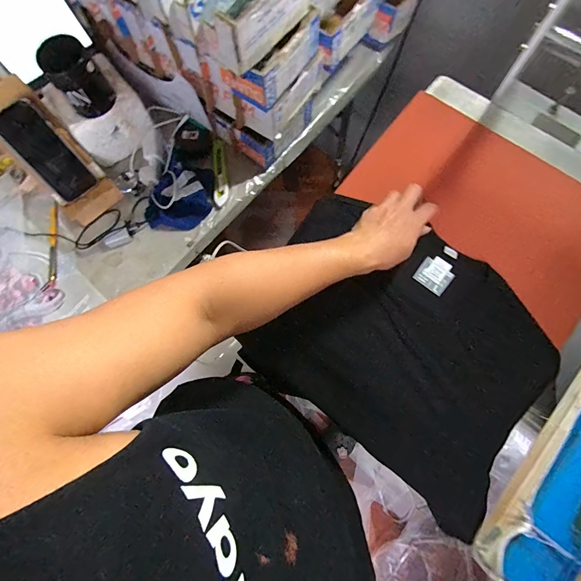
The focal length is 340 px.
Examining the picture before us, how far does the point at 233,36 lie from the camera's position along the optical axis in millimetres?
419

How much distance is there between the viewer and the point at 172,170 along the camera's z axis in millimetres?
685

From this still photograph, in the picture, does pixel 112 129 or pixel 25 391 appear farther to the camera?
pixel 112 129

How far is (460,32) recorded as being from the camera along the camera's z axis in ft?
2.466

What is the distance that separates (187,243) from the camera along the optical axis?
2.235 feet

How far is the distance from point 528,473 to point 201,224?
0.635 meters

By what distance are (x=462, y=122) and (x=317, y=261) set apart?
41.5 centimetres

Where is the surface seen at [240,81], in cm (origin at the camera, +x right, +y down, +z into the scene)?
(-7.9, -32.6, 52.7)

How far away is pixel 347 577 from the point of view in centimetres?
28.6

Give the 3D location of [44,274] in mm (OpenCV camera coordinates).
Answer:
(-491, -31, 676)

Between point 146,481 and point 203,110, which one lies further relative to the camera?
point 203,110

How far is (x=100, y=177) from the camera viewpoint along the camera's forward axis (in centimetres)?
68.5

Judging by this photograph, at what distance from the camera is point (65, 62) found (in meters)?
0.559

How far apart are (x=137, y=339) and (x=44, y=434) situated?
0.085 meters

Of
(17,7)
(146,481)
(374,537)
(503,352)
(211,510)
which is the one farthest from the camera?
(374,537)

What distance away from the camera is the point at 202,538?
0.583 ft

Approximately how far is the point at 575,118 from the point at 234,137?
70.1 cm

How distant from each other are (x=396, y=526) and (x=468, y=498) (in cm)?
90.8

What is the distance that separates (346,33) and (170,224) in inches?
19.54

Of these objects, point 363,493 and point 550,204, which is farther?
point 363,493

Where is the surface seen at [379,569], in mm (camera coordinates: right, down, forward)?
(318, 995, 1205)

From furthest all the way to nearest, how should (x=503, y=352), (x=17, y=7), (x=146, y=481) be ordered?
(x=17, y=7)
(x=503, y=352)
(x=146, y=481)

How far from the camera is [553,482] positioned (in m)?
0.332
